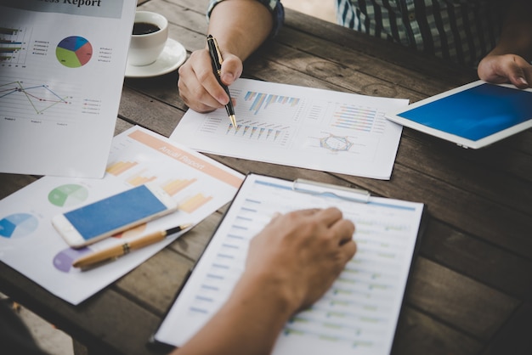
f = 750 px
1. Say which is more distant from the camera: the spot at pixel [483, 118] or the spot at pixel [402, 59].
the spot at pixel [402, 59]
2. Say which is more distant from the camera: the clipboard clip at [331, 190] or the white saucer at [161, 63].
the white saucer
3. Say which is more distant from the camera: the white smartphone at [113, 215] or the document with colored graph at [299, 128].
the document with colored graph
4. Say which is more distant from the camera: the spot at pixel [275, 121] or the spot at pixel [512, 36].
the spot at pixel [512, 36]
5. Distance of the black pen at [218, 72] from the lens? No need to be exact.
0.97 m
